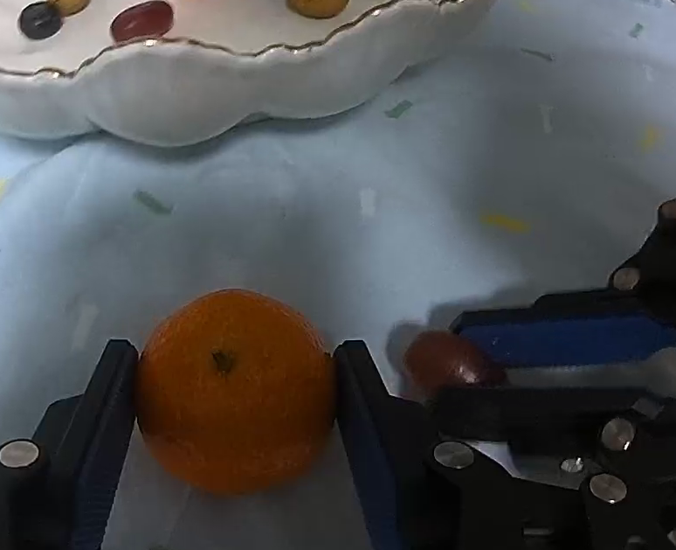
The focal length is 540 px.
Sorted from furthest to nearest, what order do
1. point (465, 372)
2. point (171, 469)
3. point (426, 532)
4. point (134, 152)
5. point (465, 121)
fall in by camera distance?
1. point (465, 121)
2. point (134, 152)
3. point (465, 372)
4. point (171, 469)
5. point (426, 532)

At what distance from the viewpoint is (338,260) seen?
0.530 ft

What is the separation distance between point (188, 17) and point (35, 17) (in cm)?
7.4

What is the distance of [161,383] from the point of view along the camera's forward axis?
0.338 ft

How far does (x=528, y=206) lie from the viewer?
182mm

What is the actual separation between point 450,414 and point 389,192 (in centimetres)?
8.2

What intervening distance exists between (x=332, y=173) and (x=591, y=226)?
97 mm

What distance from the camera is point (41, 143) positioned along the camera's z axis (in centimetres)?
17.4

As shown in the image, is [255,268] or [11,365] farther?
[255,268]

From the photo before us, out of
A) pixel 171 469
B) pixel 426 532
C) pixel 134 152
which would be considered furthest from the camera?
pixel 134 152

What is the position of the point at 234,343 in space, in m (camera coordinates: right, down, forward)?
(-0.020, 0.014, 0.106)

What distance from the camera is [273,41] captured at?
0.702ft

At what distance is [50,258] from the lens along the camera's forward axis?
14.8cm

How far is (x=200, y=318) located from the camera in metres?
0.11

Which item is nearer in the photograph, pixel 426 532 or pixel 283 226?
pixel 426 532

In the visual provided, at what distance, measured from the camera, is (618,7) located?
0.28m

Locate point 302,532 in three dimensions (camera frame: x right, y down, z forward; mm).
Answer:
(-6, 62, 118)

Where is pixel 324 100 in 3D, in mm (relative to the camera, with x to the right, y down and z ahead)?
(-3, -53, 158)

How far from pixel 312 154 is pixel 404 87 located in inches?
2.26

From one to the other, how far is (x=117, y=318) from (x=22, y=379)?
0.03 metres

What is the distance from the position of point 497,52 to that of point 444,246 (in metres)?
0.12

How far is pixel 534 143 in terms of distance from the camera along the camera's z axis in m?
0.20

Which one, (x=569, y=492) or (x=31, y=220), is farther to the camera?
(x=31, y=220)
